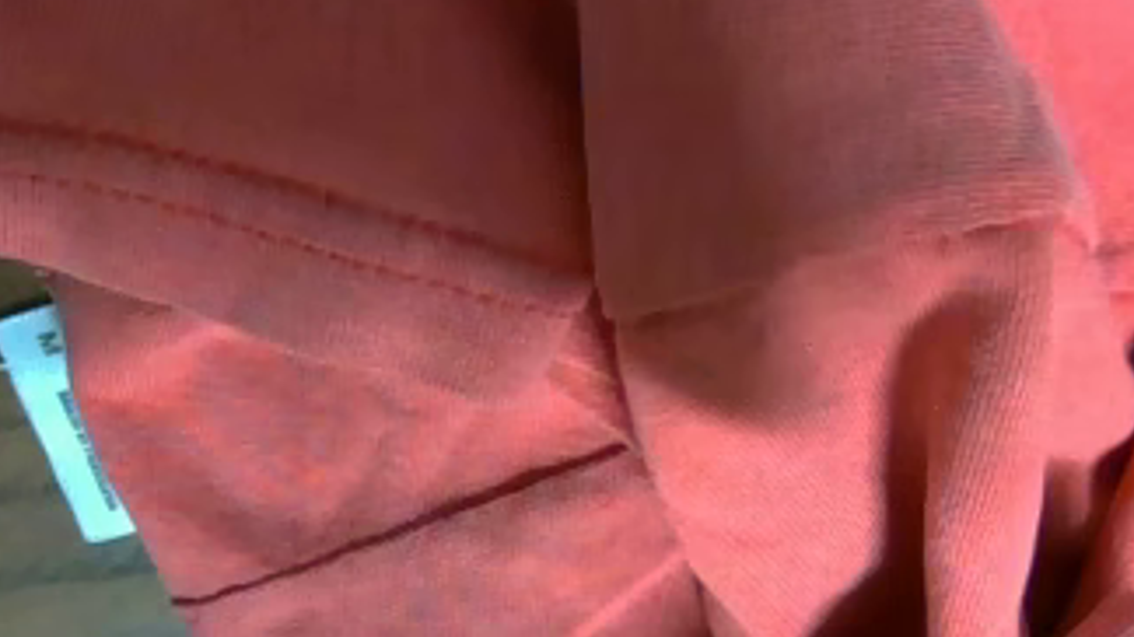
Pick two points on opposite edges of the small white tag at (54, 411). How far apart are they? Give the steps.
Actual size ≈ 3.3 cm
Endpoints: (18, 312), (103, 542)
Apparent size = √((103 − 18)² + (542 − 312)²) = 245 px
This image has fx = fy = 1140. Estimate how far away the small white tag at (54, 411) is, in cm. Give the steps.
Depth = focal length × actual size ÷ apparent size = 1140 × 3.3 ÷ 245 = 15.4 cm
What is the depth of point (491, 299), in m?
0.12
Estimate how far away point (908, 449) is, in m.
0.13
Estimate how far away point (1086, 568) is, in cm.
15.8
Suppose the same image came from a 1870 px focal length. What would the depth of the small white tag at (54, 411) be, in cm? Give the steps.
Depth = focal length × actual size ÷ apparent size = 1870 × 3.3 ÷ 245 = 25.2 cm
